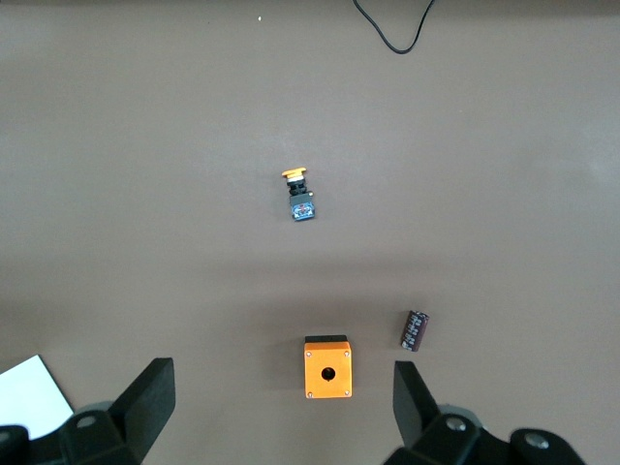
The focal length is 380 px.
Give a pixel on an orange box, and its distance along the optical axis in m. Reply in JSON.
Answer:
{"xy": [327, 368], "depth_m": 0.586}

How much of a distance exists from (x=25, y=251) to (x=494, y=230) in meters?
0.782

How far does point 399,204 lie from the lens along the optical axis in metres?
0.618

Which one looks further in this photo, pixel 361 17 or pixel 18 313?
pixel 18 313

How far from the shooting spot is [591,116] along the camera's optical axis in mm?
609

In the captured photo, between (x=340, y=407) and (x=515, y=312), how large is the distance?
1.130 ft

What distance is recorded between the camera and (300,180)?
1.922 feet

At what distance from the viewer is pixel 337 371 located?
1.906 ft

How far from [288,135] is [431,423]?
546mm

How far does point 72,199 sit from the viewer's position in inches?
23.98

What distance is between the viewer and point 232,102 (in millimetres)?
598

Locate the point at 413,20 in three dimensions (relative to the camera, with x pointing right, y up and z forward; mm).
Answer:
(160, 339, 591)

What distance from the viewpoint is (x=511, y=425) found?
2.166ft

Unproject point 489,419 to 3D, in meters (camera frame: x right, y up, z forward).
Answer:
(0.314, -0.330, 0.658)

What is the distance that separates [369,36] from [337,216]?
11.45 inches

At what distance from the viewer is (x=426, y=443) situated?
0.098 meters

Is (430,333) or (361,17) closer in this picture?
(361,17)

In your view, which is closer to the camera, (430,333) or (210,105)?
(210,105)
